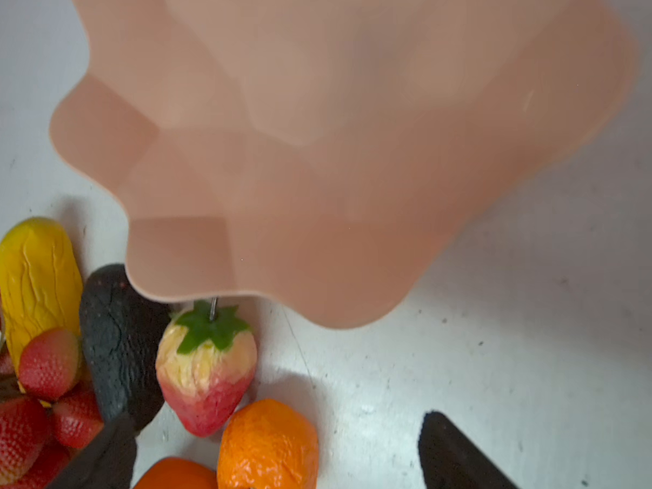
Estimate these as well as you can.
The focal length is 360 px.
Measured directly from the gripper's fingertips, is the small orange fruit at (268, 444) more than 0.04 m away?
Yes.
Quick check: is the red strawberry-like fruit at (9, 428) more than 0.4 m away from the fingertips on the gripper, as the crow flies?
No.
